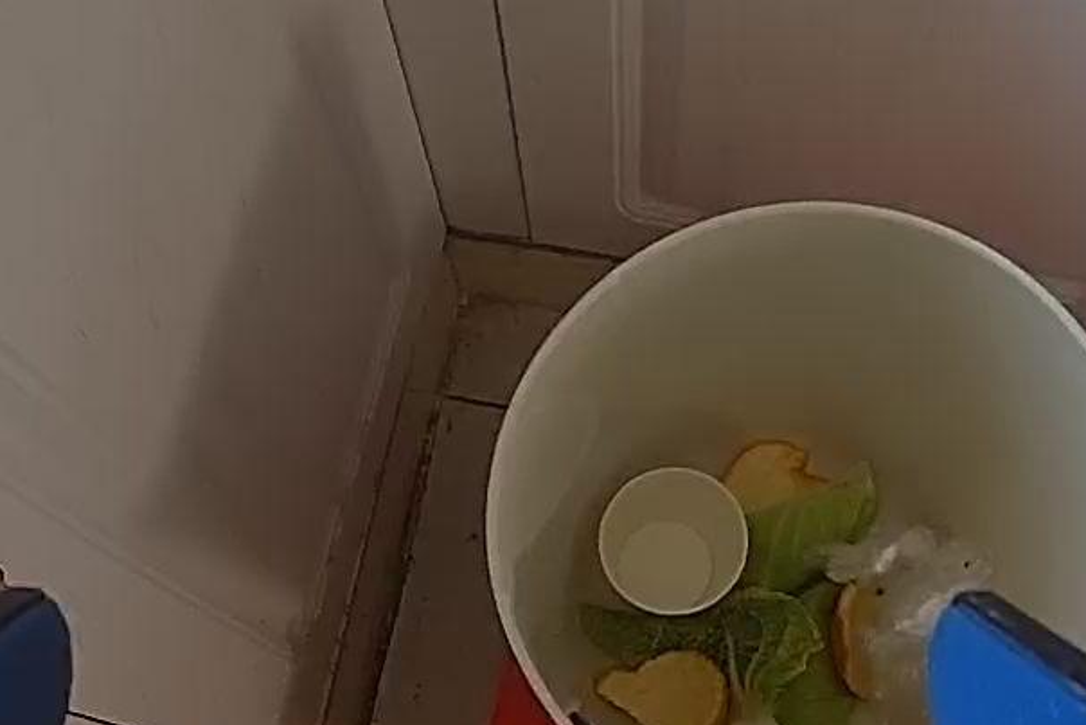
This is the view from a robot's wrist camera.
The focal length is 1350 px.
If you use the white round bin at (1036, 375) as a reference, is the white paper cup on the left or the right in the photo?
left
Hey, can you tell me if the white paper cup is narrower than 0.1 metres? Answer yes or no.
yes
To head to the white paper cup, should the white round bin at (1036, 375) move down or up in the image?
down
